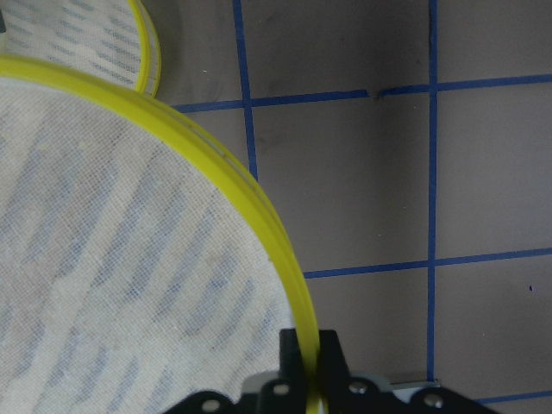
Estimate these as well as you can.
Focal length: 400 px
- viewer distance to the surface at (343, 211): 53.7 cm.
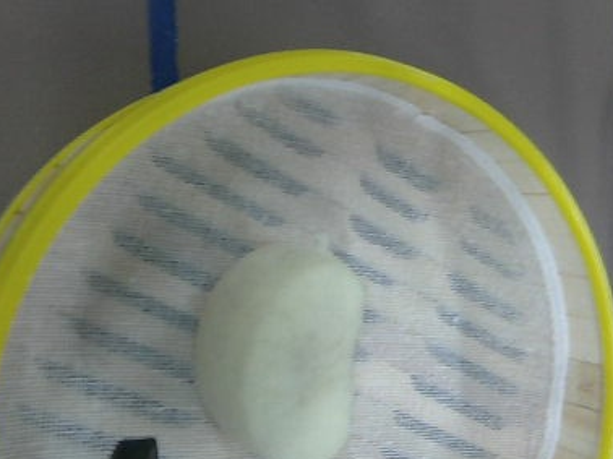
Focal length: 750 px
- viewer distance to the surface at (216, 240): 24.1 cm.
